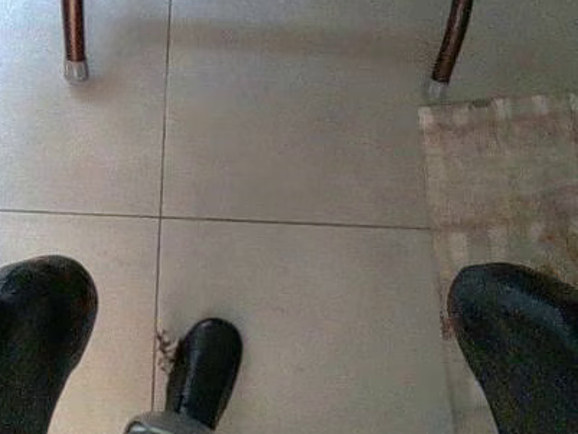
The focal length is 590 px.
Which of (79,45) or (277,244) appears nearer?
(79,45)

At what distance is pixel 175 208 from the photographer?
2.139 ft

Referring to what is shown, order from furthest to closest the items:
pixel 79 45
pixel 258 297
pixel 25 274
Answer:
pixel 258 297 > pixel 79 45 > pixel 25 274

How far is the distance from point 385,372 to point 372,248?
146 mm

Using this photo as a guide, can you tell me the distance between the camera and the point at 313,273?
0.684 metres

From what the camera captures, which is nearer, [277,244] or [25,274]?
[25,274]

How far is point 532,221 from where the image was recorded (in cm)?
74.5

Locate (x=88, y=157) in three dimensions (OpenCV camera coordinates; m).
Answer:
(-0.222, -0.065, 0.633)

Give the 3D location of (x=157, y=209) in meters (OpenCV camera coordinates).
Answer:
(-0.147, -0.008, 0.648)

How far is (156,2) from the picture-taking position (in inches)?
25.64

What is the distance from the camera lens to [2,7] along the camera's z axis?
2.030 feet

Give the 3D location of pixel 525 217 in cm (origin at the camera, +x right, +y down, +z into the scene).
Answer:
(28.5, 0.0, 74.3)

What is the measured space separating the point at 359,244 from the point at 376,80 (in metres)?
0.194

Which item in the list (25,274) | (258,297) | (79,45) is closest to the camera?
(25,274)

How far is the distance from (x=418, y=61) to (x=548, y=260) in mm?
289

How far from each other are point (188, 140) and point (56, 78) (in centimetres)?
16.0

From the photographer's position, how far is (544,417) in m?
0.083

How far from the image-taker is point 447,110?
2.372ft

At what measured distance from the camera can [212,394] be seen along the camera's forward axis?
593 millimetres

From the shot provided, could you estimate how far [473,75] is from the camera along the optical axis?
73.1 centimetres

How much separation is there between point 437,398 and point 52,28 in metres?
0.614

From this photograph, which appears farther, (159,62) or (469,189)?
(469,189)

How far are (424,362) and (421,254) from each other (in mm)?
128
